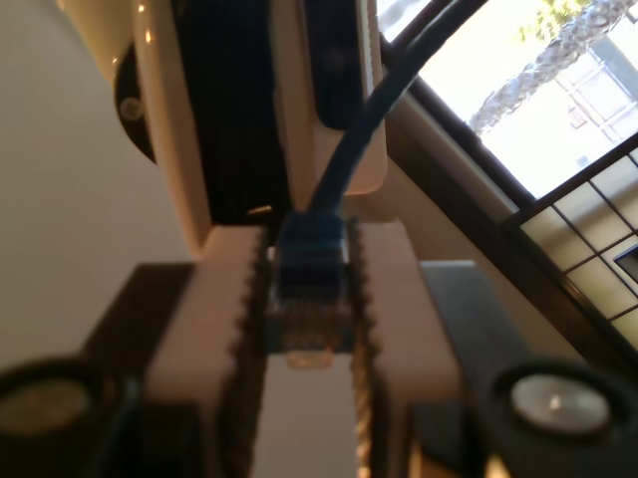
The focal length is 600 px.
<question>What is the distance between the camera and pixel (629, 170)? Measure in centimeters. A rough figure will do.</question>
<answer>231 centimeters</answer>
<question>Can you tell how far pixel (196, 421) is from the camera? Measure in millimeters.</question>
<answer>72 millimeters</answer>
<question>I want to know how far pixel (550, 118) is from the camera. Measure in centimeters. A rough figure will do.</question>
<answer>264 centimeters</answer>
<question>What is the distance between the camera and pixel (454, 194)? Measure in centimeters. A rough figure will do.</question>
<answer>253 centimeters</answer>
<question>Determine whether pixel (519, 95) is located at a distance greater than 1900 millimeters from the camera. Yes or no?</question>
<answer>yes</answer>
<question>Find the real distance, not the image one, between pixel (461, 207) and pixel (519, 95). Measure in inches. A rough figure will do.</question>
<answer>25 inches</answer>
